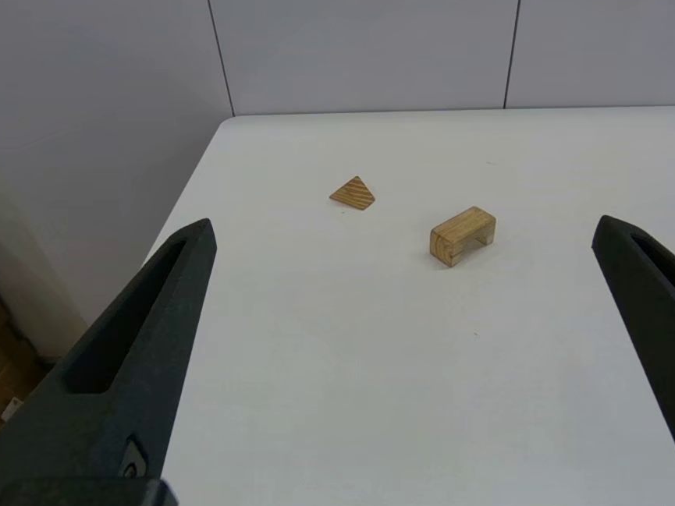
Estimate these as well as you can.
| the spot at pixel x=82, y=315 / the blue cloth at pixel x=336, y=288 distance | not found |
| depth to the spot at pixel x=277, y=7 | 65.7 cm |
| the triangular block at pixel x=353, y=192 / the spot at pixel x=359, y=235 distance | 7.4 cm |
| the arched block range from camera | 45.9 cm |
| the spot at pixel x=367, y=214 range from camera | 54.5 cm |
